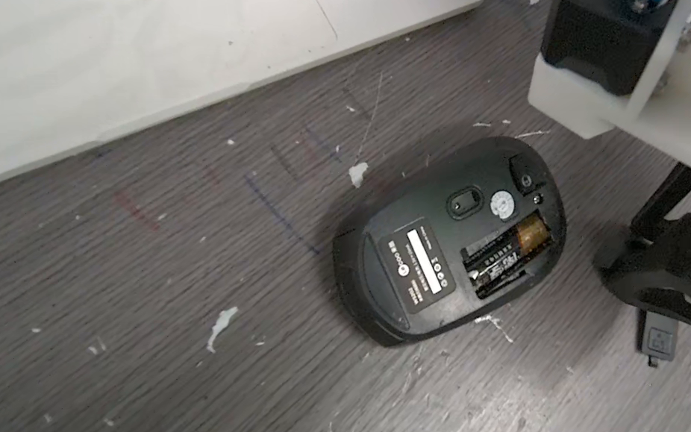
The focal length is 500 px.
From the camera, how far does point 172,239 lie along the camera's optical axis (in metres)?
0.193

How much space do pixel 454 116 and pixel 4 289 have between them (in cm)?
17.3

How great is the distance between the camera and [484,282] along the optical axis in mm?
180

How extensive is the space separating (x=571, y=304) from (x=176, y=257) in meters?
0.163

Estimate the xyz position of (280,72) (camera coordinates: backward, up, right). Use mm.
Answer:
(-208, 52, -22)

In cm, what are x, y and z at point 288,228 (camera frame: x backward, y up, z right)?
(-20.1, -0.5, -1.9)

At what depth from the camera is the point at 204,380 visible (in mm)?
182

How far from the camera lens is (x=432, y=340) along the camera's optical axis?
197 mm

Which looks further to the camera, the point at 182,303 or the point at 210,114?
the point at 210,114

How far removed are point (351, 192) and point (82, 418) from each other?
0.369 feet

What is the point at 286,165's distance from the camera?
0.208 metres

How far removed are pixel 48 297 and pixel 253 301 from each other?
61mm

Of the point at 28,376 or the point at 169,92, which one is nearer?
the point at 28,376

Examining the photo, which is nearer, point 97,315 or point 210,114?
point 97,315

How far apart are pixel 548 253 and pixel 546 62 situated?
7.9cm

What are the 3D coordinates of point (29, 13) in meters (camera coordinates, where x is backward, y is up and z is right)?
(-0.201, 0.064, -0.104)

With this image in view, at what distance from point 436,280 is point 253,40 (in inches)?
4.49

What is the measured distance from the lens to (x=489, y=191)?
0.185 metres

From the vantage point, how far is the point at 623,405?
203mm

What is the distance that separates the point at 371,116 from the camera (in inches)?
8.66

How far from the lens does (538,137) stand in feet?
0.761
